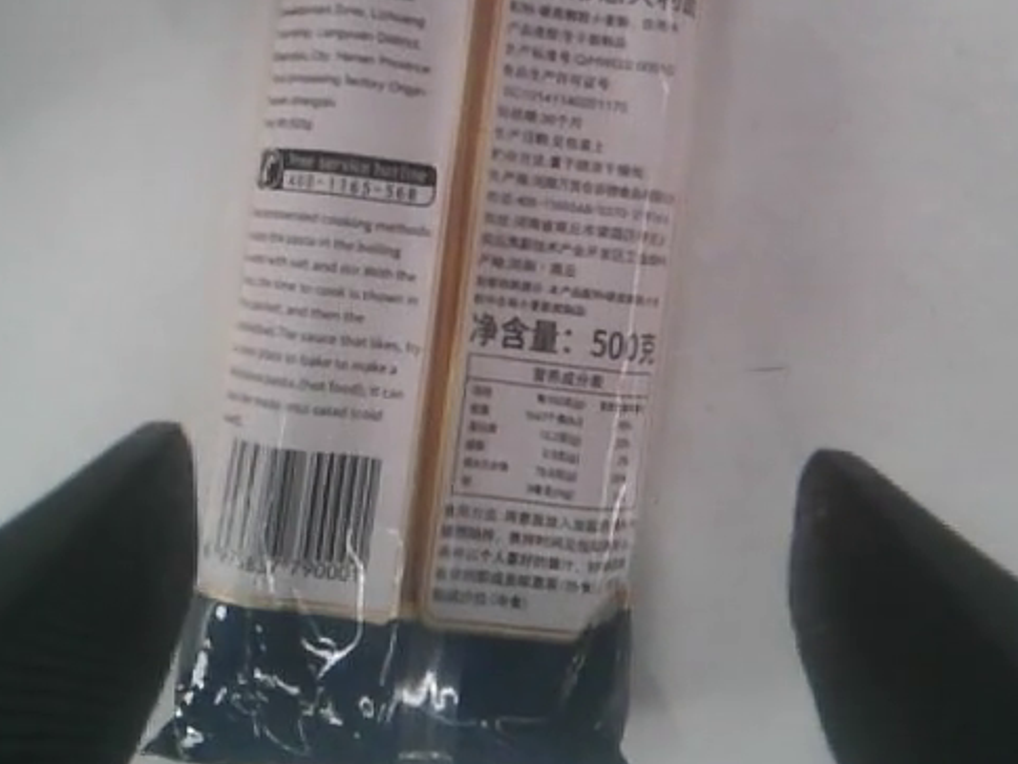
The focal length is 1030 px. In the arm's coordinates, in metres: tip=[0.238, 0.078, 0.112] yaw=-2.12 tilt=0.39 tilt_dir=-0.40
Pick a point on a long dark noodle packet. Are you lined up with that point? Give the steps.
Long dark noodle packet: pixel (467, 200)
Spot straight below the gripper: (516, 421)
Error right in the picture ≈ -0.010 m
Error up in the picture ≈ 0.042 m
Picture right, in the arm's axes = (cos(yaw), sin(yaw)) = (cos(-2.12), sin(-2.12)) = (-0.522, -0.853)
Picture up, in the arm's axes = (-sin(yaw), cos(yaw)) = (0.853, -0.522)
Move = error right × picture right + error up × picture up = -0.010 × (-0.522, -0.853) + 0.042 × (0.853, -0.522) = (0.041, -0.013) m
Target = tip + move = (0.238, 0.078) + (0.041, -0.013) = (0.279, 0.065) m
Length of the move = √(0.041² + (-0.013)²) = 0.043 m
Lined up (within 0.02 m)? 0.043 ≥ 0.02, so no
